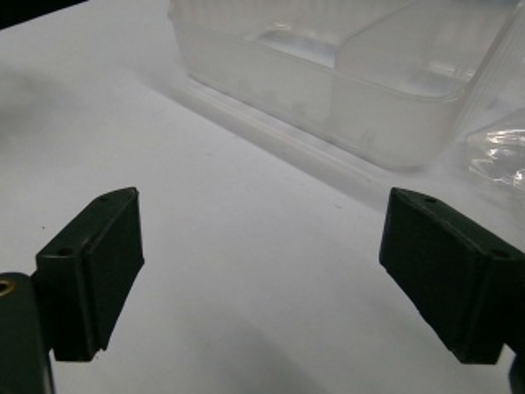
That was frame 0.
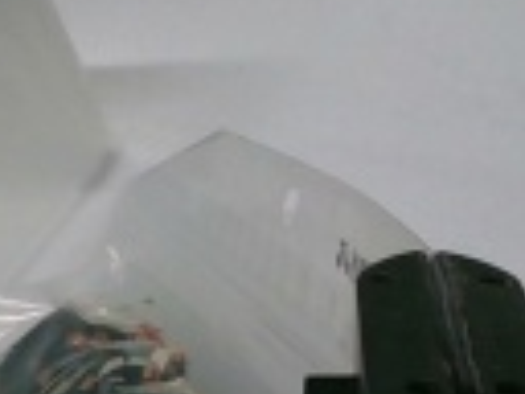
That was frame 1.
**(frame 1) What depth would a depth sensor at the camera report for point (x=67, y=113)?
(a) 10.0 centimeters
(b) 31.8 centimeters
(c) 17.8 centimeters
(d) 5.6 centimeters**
b

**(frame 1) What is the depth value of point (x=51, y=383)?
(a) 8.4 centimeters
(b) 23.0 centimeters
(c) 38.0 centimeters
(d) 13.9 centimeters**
b

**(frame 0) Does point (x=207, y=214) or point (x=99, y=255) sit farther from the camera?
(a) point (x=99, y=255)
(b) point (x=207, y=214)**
b

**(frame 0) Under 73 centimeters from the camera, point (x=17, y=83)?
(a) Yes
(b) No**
a

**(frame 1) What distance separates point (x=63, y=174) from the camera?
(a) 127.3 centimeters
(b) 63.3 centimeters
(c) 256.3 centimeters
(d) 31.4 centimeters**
d

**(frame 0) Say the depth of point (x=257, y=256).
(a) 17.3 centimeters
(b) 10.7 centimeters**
a

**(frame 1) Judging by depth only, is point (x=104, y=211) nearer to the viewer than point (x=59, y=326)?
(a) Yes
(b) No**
b

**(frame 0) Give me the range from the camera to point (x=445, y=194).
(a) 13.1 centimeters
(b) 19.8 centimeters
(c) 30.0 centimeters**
b

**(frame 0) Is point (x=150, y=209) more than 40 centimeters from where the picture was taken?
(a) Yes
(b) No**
b

